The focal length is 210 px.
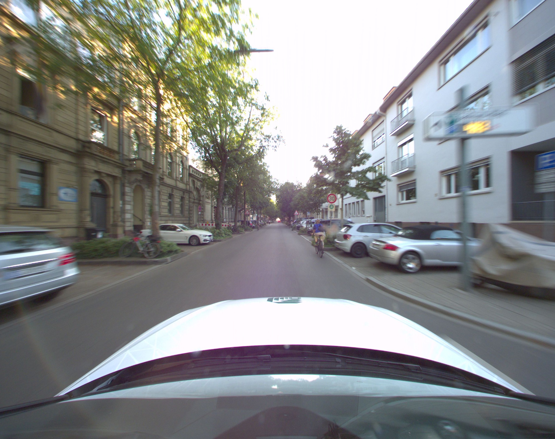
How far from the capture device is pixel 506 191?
27.1 ft

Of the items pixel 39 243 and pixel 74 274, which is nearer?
pixel 39 243

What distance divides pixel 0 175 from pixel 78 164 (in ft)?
10.8

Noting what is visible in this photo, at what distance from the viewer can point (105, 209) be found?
13.4 m

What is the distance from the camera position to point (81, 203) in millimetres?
11320

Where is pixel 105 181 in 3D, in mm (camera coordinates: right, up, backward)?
(-11021, 2280, -12995)

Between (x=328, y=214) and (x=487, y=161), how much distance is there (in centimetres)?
2838

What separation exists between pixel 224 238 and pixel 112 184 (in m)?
7.99

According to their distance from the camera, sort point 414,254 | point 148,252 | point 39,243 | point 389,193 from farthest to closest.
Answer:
point 389,193
point 148,252
point 414,254
point 39,243

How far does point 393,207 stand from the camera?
1631 centimetres

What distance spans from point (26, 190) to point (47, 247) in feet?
31.8

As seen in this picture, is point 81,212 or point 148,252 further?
point 81,212

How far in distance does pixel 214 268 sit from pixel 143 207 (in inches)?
516

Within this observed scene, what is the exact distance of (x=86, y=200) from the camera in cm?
1138

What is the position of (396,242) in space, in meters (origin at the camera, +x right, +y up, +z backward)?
(3.46, -0.72, -6.22)

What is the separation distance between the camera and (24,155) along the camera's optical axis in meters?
9.00

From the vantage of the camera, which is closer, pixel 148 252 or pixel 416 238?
pixel 416 238

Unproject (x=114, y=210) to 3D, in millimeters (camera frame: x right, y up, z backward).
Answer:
(-10850, 498, -13523)

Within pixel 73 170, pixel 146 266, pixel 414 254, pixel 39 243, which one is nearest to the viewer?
pixel 39 243

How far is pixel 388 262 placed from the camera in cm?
620

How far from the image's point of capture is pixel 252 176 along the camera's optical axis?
81.3ft

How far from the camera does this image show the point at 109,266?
719 centimetres

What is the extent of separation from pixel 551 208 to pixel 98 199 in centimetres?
2238
